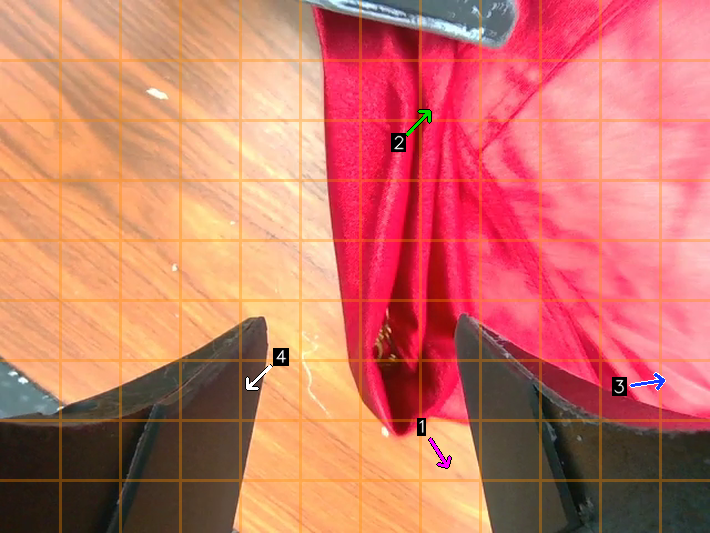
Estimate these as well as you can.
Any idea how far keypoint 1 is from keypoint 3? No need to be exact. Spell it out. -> One hundred twenty-four millimetres
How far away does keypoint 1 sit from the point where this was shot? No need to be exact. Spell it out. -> Two hundred fifty-seven millimetres
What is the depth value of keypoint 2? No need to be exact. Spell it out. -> One hundred seventy-one millimetres
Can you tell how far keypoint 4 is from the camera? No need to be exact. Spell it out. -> One hundred twenty-four millimetres
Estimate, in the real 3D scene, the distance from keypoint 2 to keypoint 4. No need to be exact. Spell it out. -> One hundred twenty-two millimetres
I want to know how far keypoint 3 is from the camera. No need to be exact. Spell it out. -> Two hundred nine millimetres
